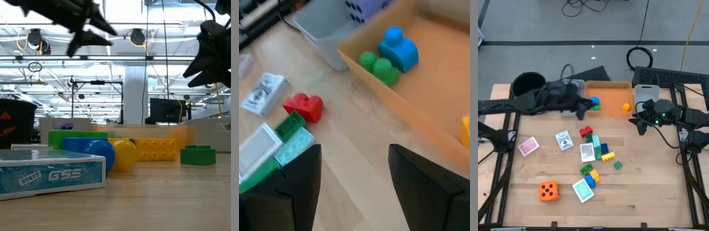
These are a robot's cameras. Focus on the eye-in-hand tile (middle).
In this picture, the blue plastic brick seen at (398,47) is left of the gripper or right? Right
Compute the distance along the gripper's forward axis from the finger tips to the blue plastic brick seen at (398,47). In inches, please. 9.0 inches
